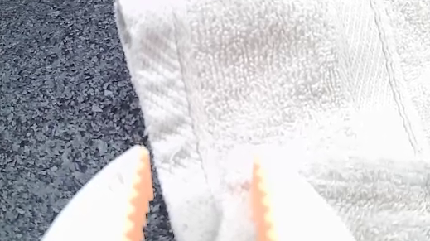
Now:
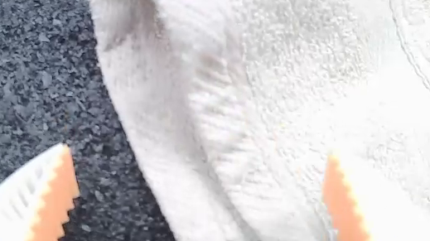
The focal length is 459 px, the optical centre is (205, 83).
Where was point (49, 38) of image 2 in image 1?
[102, 108]
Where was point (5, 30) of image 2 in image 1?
[59, 102]
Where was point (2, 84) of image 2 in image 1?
[60, 152]
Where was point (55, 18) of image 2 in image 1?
[106, 89]
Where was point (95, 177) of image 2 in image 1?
[152, 234]
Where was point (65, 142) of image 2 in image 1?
hidden
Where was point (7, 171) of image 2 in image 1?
hidden
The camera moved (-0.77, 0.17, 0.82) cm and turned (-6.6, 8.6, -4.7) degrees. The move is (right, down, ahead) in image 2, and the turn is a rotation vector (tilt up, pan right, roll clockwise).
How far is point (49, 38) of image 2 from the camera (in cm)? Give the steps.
Match in image 1: (102, 108)
Lens distortion: too large to triangulate
Depth by eye ≈ 13.4 cm
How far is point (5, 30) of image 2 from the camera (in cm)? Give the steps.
Match in image 1: (59, 102)
Lens distortion: too large to triangulate
Depth by eye ≈ 13.2 cm
